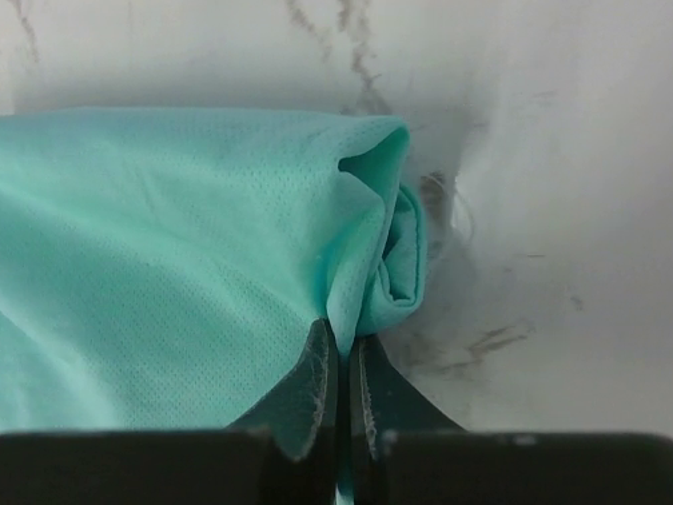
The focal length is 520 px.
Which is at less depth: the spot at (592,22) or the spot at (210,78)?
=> The spot at (592,22).
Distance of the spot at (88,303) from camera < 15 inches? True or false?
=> True.
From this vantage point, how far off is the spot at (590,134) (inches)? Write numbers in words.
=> Four inches.
